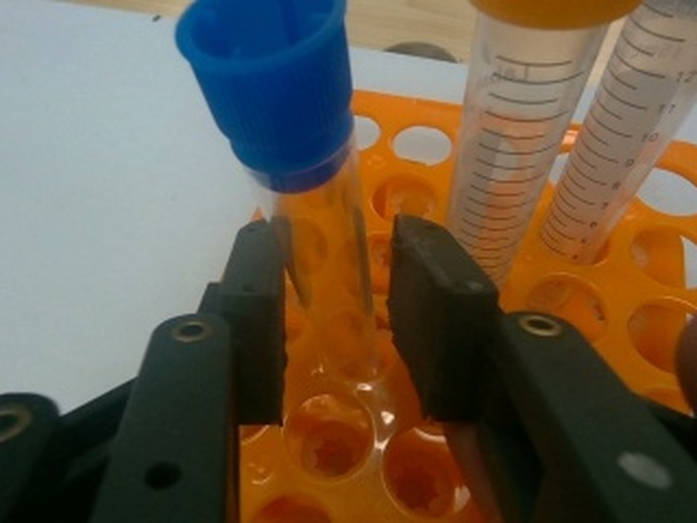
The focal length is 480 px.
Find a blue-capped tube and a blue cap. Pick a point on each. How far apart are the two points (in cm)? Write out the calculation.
Blue-capped tube: at (271, 118), depth ≈ 5.1 cm
Blue cap: at (251, 66), depth ≈ 4.6 cm
Difference in the image plane ≈ 0.4 cm
Depth difference = 5.1 - 4.6 = 0.5 cm
Total distance = √(difference in the image plane² + depth difference²) = √(0.4² + 0.5²) = 0.6 cm
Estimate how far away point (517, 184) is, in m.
0.081
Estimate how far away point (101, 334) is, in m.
0.175
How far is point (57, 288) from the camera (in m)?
0.188
